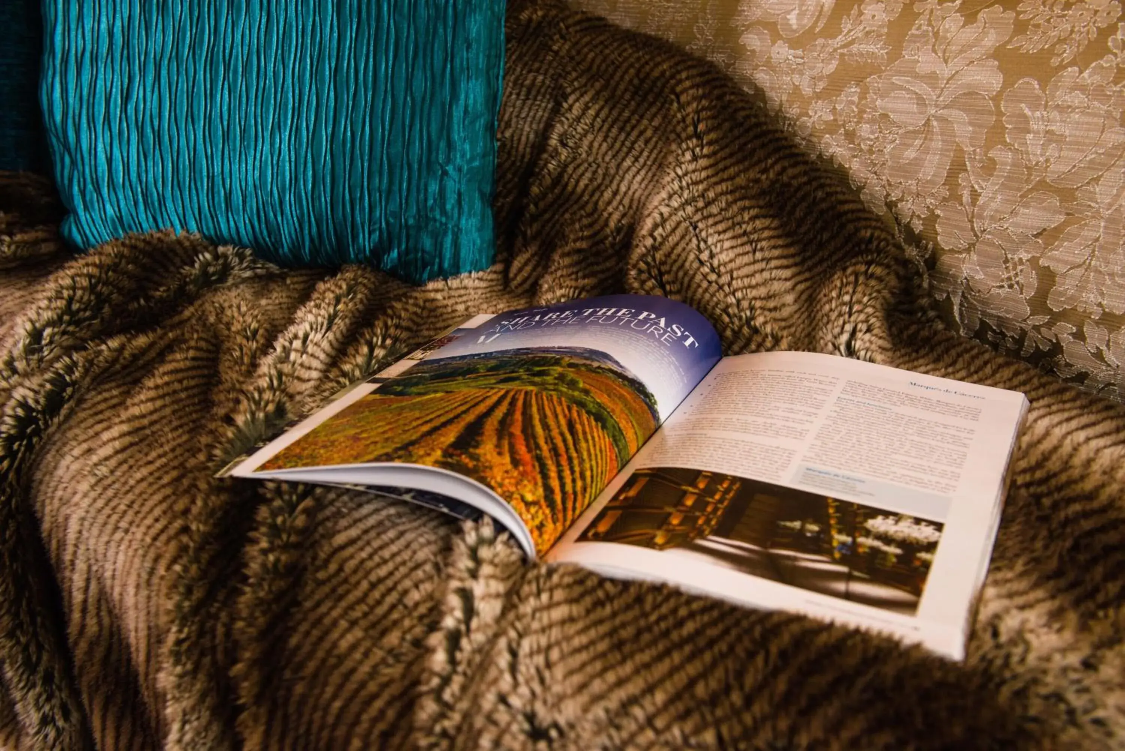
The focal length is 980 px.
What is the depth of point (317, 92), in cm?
64.5
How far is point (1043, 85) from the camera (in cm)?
57.0
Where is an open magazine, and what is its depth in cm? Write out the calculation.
Position in the image: (685, 458)
Edge pixels: (224, 470), (1000, 509)
Size in pixels = sqrt((1000 - 224)^2 + (509 - 470)^2) = 777 px
Actual size: about 38.2 cm
Distance from the camera = focal length * actual size / size in pixels = 980 * 38.2 / 777 = 48.2 cm
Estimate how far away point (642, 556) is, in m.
0.433
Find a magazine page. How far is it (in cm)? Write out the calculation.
Position in the image: (512, 410)
Edge pixels: (235, 474), (718, 352)
Size in pixels = sqrt((718 - 235)^2 + (474 - 352)^2) = 498 px
Actual size: about 25.5 cm
Distance from the camera = focal length * actual size / size in pixels = 980 * 25.5 / 498 = 50.2 cm
